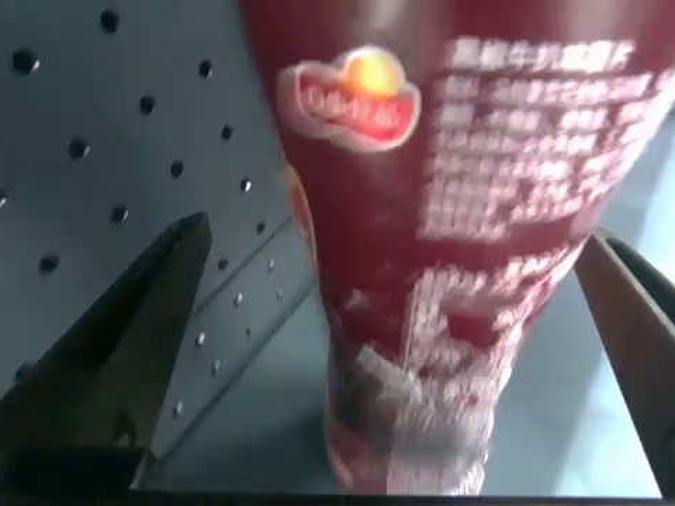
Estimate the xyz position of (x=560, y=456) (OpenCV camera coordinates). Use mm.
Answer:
(95, 86, 193)

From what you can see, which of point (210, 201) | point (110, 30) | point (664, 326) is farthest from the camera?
point (210, 201)

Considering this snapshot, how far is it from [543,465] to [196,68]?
0.20m

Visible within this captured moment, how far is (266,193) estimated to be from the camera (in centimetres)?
20.8

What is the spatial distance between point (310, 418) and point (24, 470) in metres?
0.16

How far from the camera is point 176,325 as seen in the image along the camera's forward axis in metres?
0.10

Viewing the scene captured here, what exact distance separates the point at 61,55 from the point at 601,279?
14.3 centimetres

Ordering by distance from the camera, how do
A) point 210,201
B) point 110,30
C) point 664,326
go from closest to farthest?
1. point 664,326
2. point 110,30
3. point 210,201

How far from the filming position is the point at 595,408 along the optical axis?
0.679 ft

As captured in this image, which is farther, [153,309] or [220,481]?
[220,481]

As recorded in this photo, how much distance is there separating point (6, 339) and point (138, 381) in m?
0.07

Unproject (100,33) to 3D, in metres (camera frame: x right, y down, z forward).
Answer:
(-0.063, -0.059, 0.127)

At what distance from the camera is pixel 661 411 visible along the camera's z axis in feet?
0.28

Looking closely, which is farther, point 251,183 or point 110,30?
point 251,183

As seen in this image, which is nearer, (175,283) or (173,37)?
(175,283)

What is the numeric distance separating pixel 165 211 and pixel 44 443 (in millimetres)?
108

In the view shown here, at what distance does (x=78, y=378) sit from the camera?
7.6 centimetres

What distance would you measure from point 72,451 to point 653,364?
9.9 centimetres

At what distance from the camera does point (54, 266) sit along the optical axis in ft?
0.46

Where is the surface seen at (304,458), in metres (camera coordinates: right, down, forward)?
(-0.014, 0.088, 0.199)

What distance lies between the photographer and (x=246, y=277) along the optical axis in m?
0.21

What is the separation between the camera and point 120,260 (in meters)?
0.16

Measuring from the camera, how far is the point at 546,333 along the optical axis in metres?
0.24
